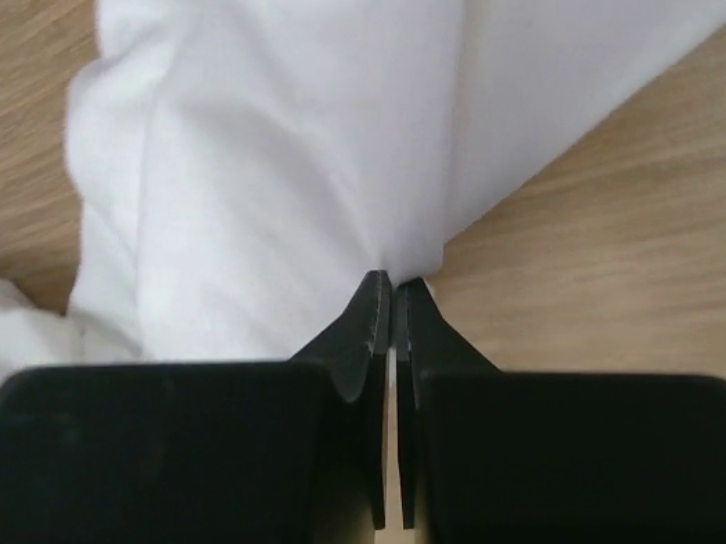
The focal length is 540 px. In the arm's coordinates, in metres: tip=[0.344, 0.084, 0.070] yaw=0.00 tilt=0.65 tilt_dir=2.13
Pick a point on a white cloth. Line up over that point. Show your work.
White cloth: at (337, 68)
Where the gripper would land: (442, 235)
Gap right in the image ≈ -0.036 m
Gap up in the image ≈ 0.054 m
Image right, in the arm's axes = (cos(yaw), sin(yaw)) = (cos(0.00), sin(0.00)) = (1.000, 0.000)
Image up, in the arm's axes = (-sin(yaw), cos(yaw)) = (0.000, 1.000)
Move = gap right × image right + gap up × image up = -0.036 × (1.000, 0.000) + 0.054 × (0.000, 1.000) = (-0.036, 0.054) m
New position = tip + move = (0.344, 0.084) + (-0.036, 0.054) = (0.308, 0.138) m
Length of the move = √((-0.036)² + 0.054²) = 0.065 m
Already lined up (within 0.02 m)? 0.065 ≥ 0.02, so no
